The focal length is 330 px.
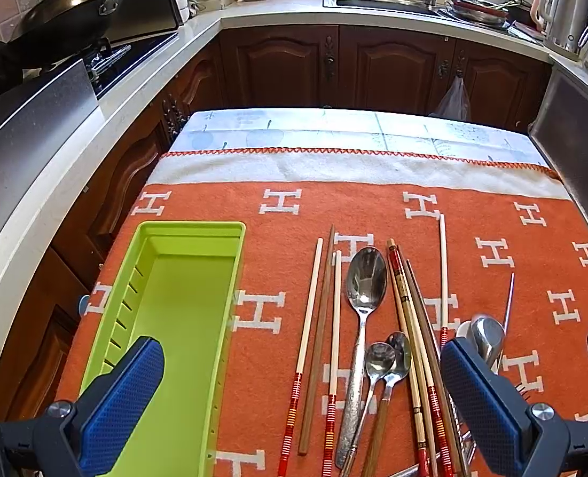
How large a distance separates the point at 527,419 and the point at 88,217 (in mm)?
489

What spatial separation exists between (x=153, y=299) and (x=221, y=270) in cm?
7.9

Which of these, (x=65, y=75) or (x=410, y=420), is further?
(x=65, y=75)

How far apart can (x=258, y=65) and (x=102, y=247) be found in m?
0.76

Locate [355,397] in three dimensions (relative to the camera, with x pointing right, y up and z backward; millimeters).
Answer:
(51, -131, -246)

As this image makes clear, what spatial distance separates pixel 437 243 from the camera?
13.78 inches

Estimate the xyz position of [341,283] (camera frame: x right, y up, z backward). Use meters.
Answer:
(0.047, -0.044, -0.323)

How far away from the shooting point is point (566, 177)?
2.439 ft

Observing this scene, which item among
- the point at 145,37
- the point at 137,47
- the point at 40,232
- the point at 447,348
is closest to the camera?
the point at 447,348

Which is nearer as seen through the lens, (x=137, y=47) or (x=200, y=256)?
(x=200, y=256)

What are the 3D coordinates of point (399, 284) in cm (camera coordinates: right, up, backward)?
(10.3, -4.5, -31.0)

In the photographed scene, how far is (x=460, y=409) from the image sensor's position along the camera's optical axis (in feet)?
0.28

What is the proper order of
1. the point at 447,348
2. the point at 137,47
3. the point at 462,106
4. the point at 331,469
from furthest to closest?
1. the point at 462,106
2. the point at 137,47
3. the point at 331,469
4. the point at 447,348

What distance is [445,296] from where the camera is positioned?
0.30m

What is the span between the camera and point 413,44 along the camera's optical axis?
82.3cm

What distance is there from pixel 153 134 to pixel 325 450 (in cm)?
58.8

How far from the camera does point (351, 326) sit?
0.960 feet

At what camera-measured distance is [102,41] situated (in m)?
0.56

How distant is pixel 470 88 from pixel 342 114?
0.67m

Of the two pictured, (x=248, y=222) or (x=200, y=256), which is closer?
(x=200, y=256)

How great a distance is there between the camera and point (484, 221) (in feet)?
1.22

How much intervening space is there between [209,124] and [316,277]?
0.37 meters

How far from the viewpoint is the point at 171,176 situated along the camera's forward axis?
446 mm
